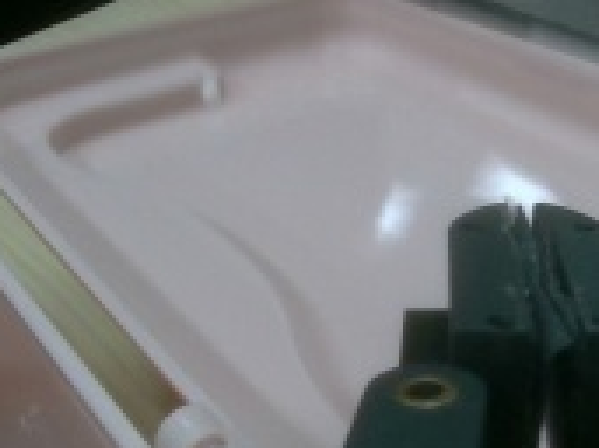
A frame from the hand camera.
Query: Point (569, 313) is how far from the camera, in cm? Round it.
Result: 8 centimetres
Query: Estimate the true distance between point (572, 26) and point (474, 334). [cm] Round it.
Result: 171 centimetres
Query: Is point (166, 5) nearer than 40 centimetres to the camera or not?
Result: no
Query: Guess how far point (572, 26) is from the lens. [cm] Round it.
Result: 162 centimetres
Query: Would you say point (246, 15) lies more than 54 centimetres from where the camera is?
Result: no
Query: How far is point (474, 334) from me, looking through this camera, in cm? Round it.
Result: 8 centimetres
